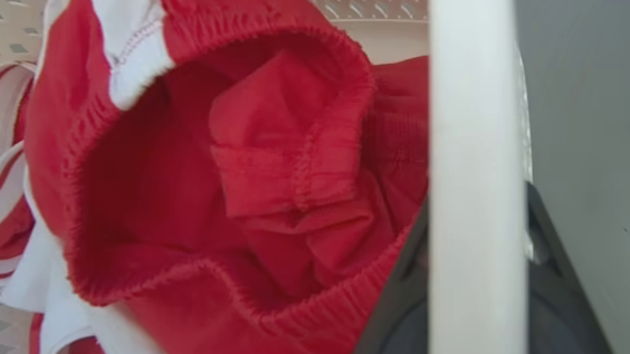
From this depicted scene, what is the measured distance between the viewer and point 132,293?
7.09 inches

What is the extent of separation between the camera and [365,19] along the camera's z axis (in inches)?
9.12

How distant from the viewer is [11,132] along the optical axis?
0.264 m

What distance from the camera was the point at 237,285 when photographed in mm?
164

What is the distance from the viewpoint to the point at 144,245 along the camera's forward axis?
0.630 ft

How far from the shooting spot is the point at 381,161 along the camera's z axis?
176mm

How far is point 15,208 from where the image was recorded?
25.7cm

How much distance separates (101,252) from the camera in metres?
0.189
